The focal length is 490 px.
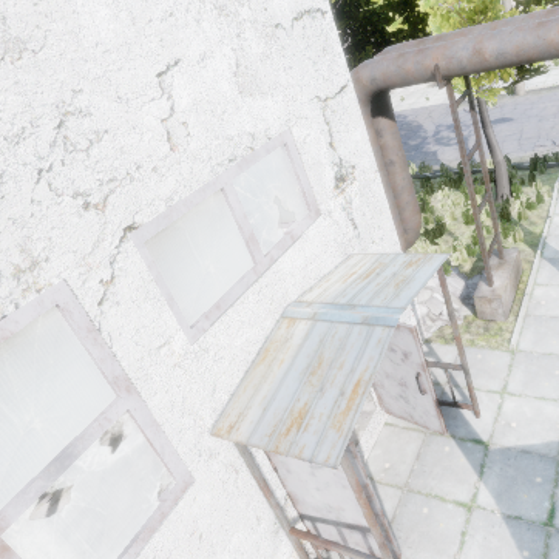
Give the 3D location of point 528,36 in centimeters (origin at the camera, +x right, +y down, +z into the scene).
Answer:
(351, -344, 615)

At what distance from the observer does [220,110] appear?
5.43 meters

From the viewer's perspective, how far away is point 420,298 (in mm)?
10282

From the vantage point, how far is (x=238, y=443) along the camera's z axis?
5749 millimetres

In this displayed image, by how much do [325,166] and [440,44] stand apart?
2.77 metres

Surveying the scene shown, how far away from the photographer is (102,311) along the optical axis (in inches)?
181

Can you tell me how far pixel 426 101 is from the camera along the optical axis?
24.7m

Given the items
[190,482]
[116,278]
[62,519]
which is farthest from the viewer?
[62,519]

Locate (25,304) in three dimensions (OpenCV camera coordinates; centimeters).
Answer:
(-186, 15, 417)

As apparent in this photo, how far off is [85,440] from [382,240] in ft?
17.6

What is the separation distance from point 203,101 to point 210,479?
396cm

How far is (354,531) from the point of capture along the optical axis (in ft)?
21.6

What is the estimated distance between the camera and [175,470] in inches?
210

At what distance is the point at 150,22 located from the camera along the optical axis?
15.5 ft

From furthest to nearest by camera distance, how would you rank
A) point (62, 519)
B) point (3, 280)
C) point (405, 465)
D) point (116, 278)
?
point (62, 519) > point (405, 465) > point (116, 278) > point (3, 280)

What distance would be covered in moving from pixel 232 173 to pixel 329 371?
2430 millimetres

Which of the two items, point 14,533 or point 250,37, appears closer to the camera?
point 250,37

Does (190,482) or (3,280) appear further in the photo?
(190,482)

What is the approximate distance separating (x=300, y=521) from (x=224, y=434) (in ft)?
7.45

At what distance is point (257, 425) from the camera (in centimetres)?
530

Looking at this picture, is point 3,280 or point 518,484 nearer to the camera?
point 3,280

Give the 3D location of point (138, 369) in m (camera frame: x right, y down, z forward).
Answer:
(-1.22, 0.77, 4.90)

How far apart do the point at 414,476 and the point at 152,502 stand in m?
4.41
